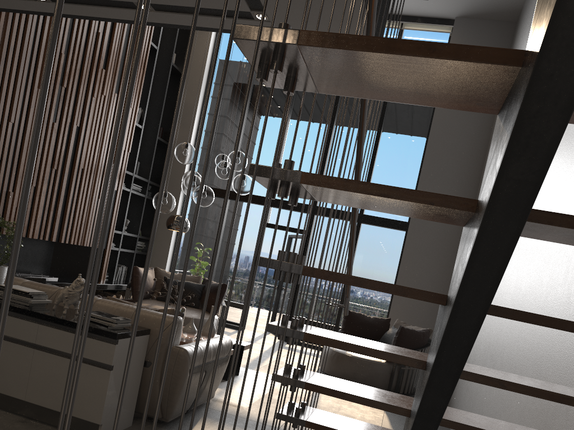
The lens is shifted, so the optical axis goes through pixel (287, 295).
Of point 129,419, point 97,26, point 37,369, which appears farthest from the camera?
point 97,26

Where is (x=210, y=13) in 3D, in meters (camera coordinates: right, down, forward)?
(-0.44, -1.62, 2.82)

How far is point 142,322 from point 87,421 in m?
0.74

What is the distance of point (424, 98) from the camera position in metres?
1.09

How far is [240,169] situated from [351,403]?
282 centimetres

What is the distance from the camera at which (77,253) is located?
7.61 m

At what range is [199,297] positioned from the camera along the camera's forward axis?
7.58m

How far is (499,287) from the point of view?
13.8 ft

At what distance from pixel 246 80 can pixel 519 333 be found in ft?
25.7

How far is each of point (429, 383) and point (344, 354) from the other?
5.10 metres

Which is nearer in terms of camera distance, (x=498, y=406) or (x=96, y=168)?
(x=498, y=406)

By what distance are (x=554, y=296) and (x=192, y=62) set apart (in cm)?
860

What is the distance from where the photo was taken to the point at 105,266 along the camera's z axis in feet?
26.2

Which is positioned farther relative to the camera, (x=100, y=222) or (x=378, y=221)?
(x=378, y=221)

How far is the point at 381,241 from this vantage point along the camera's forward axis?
870cm

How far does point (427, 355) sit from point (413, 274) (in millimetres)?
6778

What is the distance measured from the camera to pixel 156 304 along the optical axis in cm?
700

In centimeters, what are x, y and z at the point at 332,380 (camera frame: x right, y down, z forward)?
(19, 36, 207)

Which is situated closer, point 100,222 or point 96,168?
point 100,222

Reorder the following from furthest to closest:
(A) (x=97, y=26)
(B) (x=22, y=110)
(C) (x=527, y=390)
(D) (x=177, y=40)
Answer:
(D) (x=177, y=40), (A) (x=97, y=26), (B) (x=22, y=110), (C) (x=527, y=390)

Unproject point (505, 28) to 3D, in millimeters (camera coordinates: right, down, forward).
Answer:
(3540, -4317, 7955)

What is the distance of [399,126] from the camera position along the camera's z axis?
339 inches

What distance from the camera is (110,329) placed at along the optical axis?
310 cm
